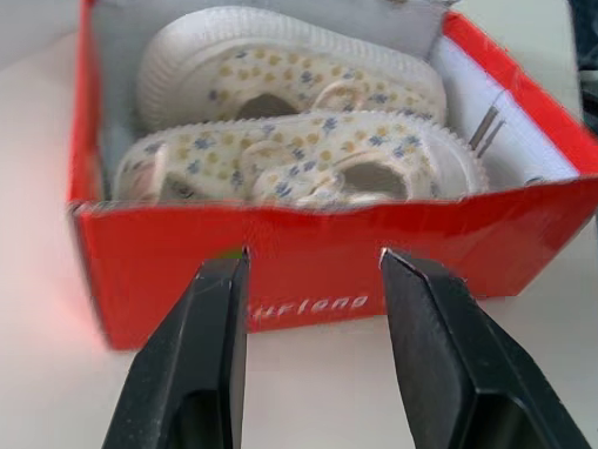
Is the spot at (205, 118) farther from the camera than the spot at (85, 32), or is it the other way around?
It would be the spot at (205, 118).

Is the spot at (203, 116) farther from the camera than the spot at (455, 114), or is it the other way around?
It would be the spot at (455, 114).

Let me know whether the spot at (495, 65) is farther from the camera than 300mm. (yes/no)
no

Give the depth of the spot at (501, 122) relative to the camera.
Somewhere near 236mm.

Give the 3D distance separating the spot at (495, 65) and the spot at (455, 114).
37mm or so.

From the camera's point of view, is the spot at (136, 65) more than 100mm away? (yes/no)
yes

